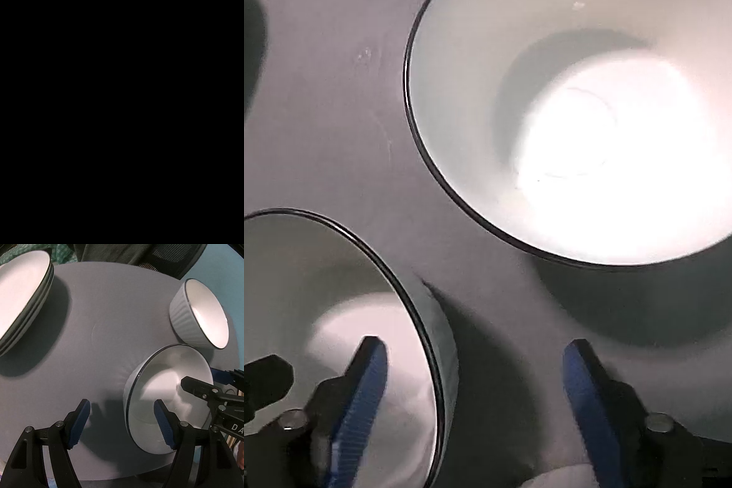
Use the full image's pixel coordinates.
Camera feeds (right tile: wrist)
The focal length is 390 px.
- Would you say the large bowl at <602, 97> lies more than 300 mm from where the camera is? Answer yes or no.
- No
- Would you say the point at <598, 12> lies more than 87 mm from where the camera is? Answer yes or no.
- Yes
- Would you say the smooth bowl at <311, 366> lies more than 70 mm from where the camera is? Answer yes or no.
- Yes
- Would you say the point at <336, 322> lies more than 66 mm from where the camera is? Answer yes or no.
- Yes
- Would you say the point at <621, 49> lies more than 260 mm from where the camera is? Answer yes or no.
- No
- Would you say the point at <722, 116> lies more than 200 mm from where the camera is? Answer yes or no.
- No
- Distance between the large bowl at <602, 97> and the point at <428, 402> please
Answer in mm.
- 141 mm
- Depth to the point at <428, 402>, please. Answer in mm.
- 151 mm
